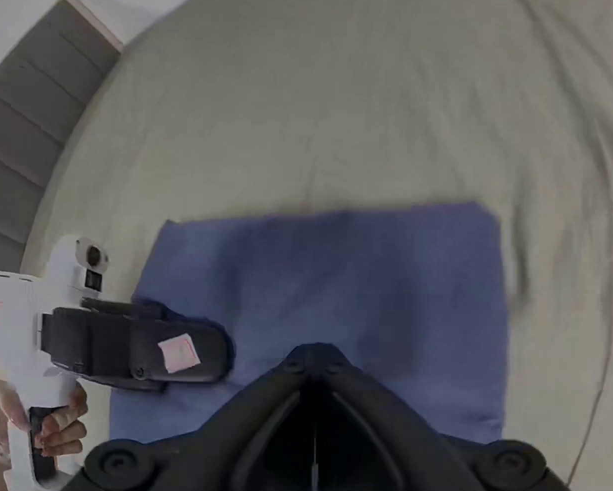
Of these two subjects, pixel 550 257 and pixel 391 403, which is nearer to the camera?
pixel 391 403

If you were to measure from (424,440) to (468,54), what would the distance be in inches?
10.71

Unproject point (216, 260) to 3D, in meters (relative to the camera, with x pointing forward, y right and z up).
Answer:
(0.202, -0.066, -0.011)

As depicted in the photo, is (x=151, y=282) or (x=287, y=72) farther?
(x=287, y=72)

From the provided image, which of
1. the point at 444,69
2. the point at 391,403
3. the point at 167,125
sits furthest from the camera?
the point at 167,125

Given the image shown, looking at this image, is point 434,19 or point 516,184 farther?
point 434,19

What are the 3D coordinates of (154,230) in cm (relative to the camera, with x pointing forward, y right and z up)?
(25.7, -15.2, 1.3)

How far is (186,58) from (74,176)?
1.081 ft

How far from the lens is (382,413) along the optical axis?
0.065 metres

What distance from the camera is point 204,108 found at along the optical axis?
297mm

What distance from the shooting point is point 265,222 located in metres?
0.200

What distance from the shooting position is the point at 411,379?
13.3 centimetres

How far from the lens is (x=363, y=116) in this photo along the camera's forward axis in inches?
7.96

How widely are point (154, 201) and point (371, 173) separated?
0.224 m

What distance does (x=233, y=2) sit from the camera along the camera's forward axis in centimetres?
42.9

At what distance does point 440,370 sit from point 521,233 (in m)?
0.090

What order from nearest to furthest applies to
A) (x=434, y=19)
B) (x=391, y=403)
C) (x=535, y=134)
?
(x=391, y=403), (x=535, y=134), (x=434, y=19)

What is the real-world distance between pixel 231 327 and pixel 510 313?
0.554 ft

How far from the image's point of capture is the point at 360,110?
0.206 m

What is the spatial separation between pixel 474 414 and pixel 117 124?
61.5cm

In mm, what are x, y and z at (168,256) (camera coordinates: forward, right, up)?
(229, -120, -11)

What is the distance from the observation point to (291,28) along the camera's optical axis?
293 mm

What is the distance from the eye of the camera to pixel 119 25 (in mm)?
697
